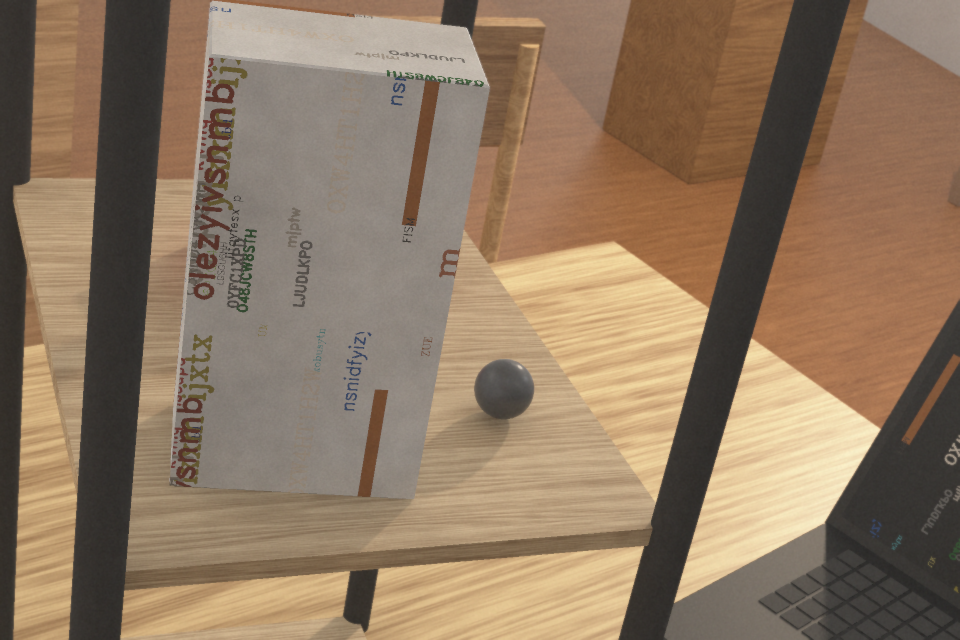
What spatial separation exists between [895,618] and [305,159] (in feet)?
2.380

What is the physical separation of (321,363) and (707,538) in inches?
26.12

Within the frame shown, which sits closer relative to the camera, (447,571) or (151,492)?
(151,492)

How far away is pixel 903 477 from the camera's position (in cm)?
117.9

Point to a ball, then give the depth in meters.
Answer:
(504,389), 0.659 meters

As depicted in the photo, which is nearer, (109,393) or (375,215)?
(109,393)

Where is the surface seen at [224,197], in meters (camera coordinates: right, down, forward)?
(-0.087, -0.042, 0.537)

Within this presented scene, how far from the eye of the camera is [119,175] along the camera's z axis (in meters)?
0.463

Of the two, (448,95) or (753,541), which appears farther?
(753,541)

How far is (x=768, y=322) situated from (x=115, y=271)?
2946mm

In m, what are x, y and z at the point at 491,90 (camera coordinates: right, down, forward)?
(0.015, -0.305, 2.105)

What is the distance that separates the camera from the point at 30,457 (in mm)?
1126

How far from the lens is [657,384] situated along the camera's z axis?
1369mm

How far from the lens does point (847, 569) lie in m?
1.154

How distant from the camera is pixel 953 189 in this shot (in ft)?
13.420

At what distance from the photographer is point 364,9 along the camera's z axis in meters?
4.660

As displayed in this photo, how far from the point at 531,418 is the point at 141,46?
0.947ft

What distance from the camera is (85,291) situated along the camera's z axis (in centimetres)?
70.9
